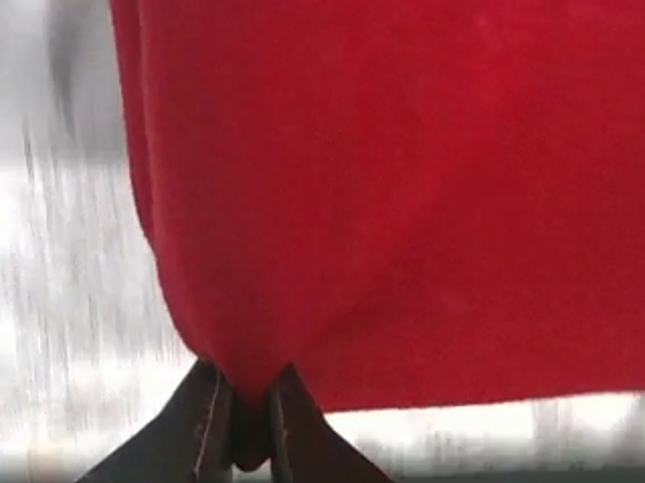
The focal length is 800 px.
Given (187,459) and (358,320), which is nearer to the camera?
(187,459)

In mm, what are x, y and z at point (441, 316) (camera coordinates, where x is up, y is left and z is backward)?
(-16, -25, -174)

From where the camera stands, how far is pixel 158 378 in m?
0.230

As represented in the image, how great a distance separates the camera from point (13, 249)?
19.7 cm

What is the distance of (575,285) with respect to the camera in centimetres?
17.7

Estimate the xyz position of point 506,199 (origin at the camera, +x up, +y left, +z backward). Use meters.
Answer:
(0.009, -0.038, -0.168)

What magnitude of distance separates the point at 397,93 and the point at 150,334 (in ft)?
0.344

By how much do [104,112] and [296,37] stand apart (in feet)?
0.177

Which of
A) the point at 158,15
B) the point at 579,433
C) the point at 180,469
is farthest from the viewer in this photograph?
the point at 579,433

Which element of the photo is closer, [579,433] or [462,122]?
[462,122]

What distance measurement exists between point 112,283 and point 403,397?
0.082 metres

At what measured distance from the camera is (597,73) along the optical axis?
6.35 inches

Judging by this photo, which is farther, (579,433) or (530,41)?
(579,433)

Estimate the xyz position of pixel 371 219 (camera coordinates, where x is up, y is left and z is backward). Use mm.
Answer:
(4, -9, -160)

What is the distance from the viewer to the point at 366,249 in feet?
0.527

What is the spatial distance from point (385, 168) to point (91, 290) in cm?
9.2

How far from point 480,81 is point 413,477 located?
157mm

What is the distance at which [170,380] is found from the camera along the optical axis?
232 millimetres

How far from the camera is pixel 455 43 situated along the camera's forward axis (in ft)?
0.511

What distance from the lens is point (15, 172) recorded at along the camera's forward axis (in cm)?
18.3

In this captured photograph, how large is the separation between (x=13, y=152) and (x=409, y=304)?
9.7cm

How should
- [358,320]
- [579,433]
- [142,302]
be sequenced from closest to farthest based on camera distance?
[358,320] → [142,302] → [579,433]

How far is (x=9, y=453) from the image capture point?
0.246 m
